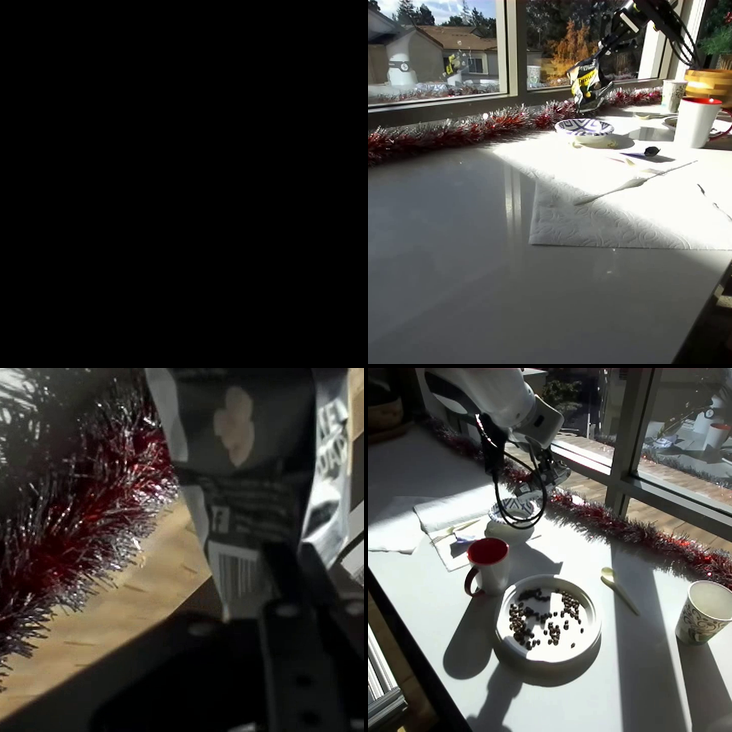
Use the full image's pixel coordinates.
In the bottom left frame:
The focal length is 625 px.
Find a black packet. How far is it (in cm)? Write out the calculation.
Location: (238, 401)
Edges: (158, 411), (346, 384)
Apparent size = sqrt((346 - 158)^2 + (411 - 384)^2) = 190 px
Physical size ≈ 4.7 cm
Distance = focal length * physical size / apparent size = 625 * 4.7 / 190 = 15.5 cm
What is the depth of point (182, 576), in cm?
55.3
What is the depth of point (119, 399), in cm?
34.7
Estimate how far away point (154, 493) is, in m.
0.369
